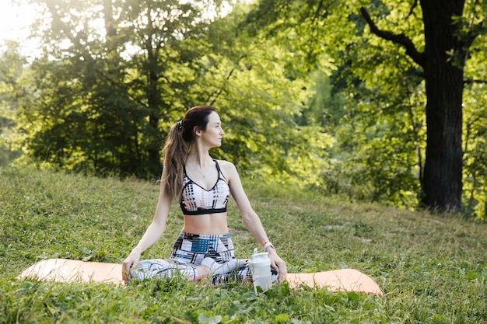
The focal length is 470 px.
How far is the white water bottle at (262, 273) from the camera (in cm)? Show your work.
Endpoints: (257, 248), (264, 291)
Actual size: about 33.2 cm
Size in pixels = sqrt((264 - 257)^2 + (291 - 248)^2) = 44 px
Distance = focal length * actual size / size in pixels = 470 * 33.2 / 44 = 354.6 cm
